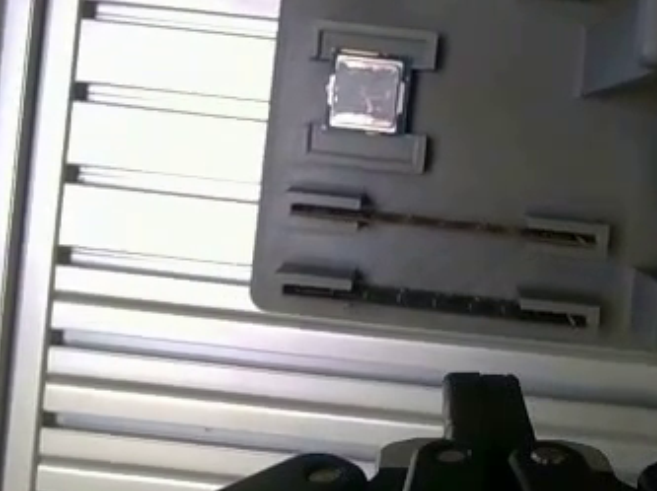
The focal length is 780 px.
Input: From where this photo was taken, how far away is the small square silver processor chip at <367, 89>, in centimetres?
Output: It's 35.0 centimetres away.
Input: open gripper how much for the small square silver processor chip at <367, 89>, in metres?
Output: It measures about 0.034 metres.
